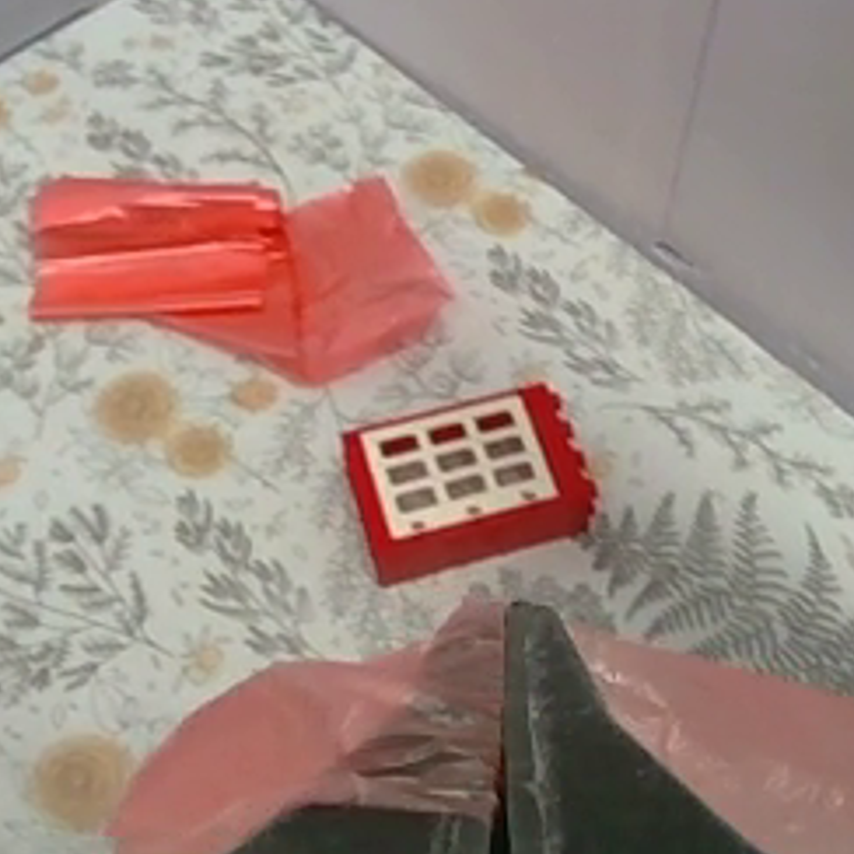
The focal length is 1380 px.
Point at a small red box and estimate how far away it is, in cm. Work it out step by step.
Location: (484, 477)
Opposite edges: (357, 511), (577, 453)
Size in pixels = sqrt((577 - 357)^2 + (511 - 453)^2) = 228 px
Real size: about 9.9 cm
Distance = focal length * real size / size in pixels = 1380 * 9.9 / 228 = 59.9 cm
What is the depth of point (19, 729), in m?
0.567
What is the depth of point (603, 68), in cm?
65.6
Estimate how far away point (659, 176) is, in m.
0.675
